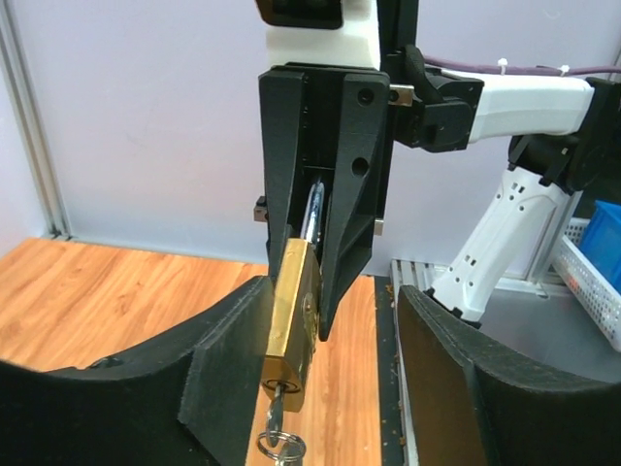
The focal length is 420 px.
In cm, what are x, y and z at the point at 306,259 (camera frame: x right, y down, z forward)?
(-0.1, 1.0, 16.4)

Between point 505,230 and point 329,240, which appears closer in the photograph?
point 329,240

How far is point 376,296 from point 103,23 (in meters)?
0.68

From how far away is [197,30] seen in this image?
704mm

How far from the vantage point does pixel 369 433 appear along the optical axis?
53.7 cm

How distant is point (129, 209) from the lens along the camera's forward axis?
2.948ft

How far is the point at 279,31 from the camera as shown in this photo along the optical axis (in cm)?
20.8

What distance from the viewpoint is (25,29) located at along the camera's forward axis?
735 mm

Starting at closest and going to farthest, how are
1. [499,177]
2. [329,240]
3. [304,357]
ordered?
[304,357], [329,240], [499,177]

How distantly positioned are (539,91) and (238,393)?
39.6 centimetres

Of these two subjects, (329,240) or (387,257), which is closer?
(329,240)

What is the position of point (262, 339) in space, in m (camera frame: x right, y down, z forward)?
(-0.015, 0.033, 0.130)

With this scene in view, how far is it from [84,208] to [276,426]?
897 mm

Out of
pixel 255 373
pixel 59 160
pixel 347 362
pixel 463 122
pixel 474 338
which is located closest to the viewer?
pixel 474 338

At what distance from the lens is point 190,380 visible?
7.6 centimetres

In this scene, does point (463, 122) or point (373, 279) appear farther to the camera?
point (373, 279)

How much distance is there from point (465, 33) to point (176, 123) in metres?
0.53

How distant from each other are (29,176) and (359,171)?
874mm

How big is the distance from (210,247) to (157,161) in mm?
210

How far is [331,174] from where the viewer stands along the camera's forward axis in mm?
225

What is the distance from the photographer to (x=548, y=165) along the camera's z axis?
18.20 inches

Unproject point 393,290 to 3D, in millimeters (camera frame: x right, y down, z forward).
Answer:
(162, 112, 808)

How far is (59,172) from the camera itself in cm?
87.0
